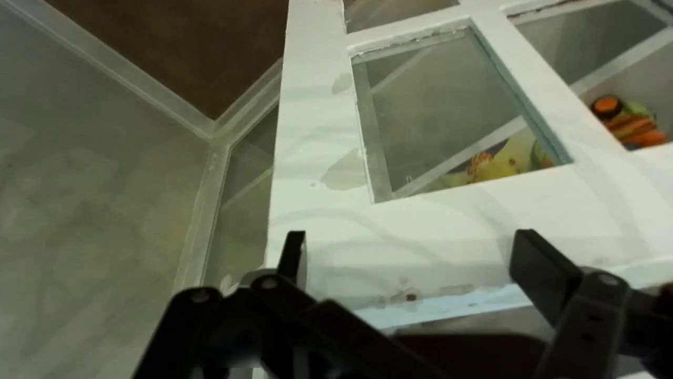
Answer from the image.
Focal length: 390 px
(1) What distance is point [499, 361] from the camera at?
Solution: 8.6 cm
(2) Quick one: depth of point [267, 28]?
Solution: 102.7 cm
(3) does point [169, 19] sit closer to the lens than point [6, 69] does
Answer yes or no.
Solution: no
